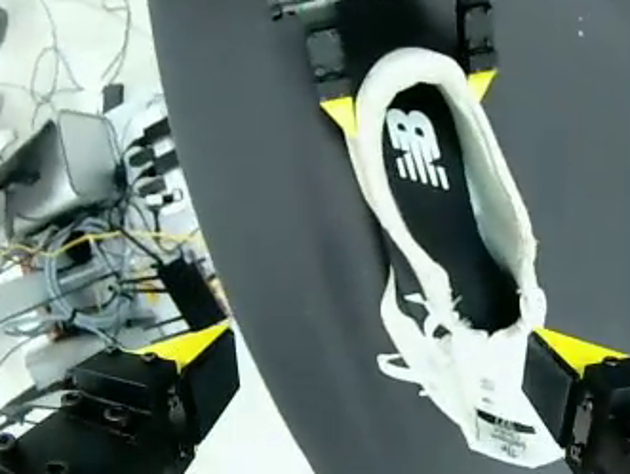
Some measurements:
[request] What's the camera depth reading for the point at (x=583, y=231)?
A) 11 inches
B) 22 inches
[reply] A) 11 inches
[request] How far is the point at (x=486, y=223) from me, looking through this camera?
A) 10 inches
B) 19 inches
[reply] A) 10 inches
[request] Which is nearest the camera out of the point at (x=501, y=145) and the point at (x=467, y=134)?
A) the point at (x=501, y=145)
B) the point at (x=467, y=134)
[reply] B) the point at (x=467, y=134)
